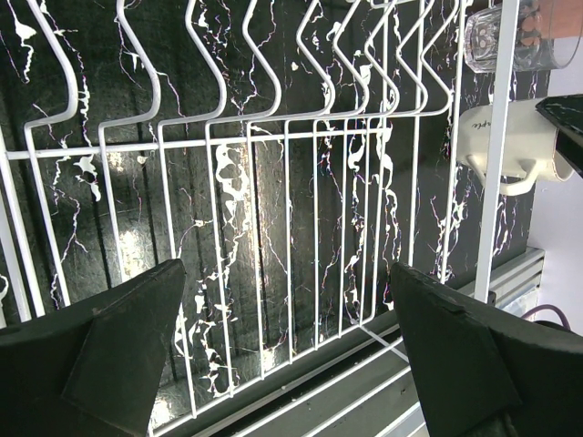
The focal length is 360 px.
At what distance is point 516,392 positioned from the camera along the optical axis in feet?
0.224

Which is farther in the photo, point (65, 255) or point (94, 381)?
point (65, 255)

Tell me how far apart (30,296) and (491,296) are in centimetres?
58.5

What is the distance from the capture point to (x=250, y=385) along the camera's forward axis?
0.981 ft

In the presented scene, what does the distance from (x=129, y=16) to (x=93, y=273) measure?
15.3cm

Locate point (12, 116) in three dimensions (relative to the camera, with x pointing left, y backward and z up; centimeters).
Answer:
(14.4, -18.0, 5.4)

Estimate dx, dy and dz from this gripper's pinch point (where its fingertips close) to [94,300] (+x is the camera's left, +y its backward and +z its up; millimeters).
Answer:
(51, 55, -2)

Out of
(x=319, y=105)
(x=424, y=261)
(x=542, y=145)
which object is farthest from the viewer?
(x=424, y=261)

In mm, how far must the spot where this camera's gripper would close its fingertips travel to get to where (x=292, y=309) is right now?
181

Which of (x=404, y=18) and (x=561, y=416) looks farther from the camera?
(x=404, y=18)

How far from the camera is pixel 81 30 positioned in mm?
190

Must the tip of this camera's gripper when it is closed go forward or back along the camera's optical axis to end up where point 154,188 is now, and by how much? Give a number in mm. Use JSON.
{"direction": "forward", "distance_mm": 79}

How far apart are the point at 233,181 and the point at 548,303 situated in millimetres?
729

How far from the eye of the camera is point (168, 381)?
26.0 centimetres

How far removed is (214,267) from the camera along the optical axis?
0.869ft

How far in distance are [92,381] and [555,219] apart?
784mm

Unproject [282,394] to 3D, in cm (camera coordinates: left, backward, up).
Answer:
(0.9, -33.3, -16.3)

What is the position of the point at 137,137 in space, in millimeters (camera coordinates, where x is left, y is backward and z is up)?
(96, -217, 52)

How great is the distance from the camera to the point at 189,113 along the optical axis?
233mm

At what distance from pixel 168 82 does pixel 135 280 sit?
0.156m

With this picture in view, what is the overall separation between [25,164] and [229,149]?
120 millimetres

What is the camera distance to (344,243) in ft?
1.129

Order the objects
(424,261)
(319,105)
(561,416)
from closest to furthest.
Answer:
(561,416), (319,105), (424,261)

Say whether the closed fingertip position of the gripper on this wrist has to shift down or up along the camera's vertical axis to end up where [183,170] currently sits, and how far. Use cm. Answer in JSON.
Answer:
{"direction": "up", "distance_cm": 5.4}

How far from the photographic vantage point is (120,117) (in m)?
0.209

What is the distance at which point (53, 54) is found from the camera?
0.606 feet

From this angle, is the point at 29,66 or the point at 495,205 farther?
the point at 495,205
